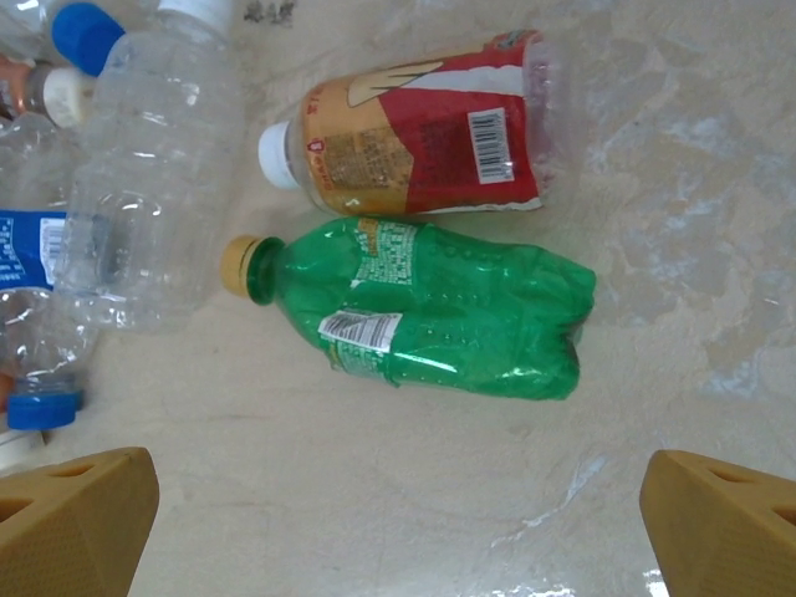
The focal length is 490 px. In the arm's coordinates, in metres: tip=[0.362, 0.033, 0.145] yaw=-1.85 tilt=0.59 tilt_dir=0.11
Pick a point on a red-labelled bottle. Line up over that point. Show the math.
Red-labelled bottle: pixel (423, 123)
Spot straight below the gripper: (471, 390)
Offset right in the picture ≈ -0.008 m
Offset up in the picture ≈ 0.098 m
Picture right, in the arm's axes = (cos(yaw), sin(yaw)) = (cos(-1.85), sin(-1.85)) = (-0.276, -0.961)
Picture up, in the arm's axes = (-sin(yaw), cos(yaw)) = (0.961, -0.276)
Move = offset right × picture right + offset up × picture up = -0.008 × (-0.276, -0.961) + 0.098 × (0.961, -0.276) = (0.096, -0.019) m
Target = tip + move = (0.362, 0.033) + (0.096, -0.019) = (0.458, 0.014) m
Distance to move = √(0.096² + (-0.019)²) = 0.098 m
Lined up before the move (within 0.02 m)? 0.098 ≥ 0.02, so no
